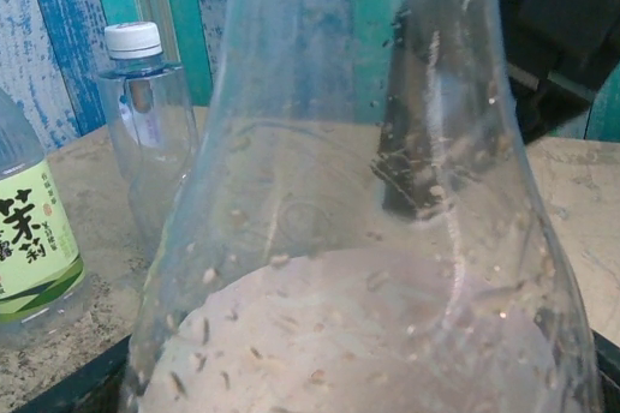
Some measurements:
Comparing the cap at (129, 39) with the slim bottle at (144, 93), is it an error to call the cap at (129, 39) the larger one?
yes
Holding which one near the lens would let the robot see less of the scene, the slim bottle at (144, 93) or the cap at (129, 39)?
the slim bottle
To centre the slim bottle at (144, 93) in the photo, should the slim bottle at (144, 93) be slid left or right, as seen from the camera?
right
